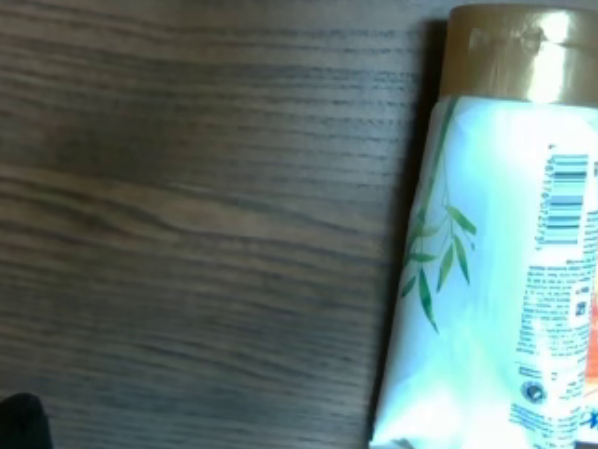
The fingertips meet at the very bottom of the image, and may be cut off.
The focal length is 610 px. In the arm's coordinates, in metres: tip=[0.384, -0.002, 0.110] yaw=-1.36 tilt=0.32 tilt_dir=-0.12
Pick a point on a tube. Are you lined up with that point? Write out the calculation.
Tube: at (498, 326)
Going straight down, the gripper lands at: (322, 260)
Offset right in the image: about 0.050 m
Offset up in the image: about -0.012 m
Image right, in the arm's axes = (cos(yaw), sin(yaw)) = (cos(-1.36), sin(-1.36)) = (0.209, -0.978)
Image up, in the arm's axes = (-sin(yaw), cos(yaw)) = (0.978, 0.209)
Move = offset right * image right + offset up * image up = 0.050 * (0.209, -0.978) + (-0.012) * (0.978, 0.209) = (-0.001, -0.051) m
Target = tip + move = (0.384, -0.002) + (-0.001, -0.051) = (0.383, -0.053) m
Distance to move = sqrt((-0.001)^2 + (-0.051)^2) = 0.051 m
Lined up (within 0.02 m)? 0.051 >= 0.02, so no
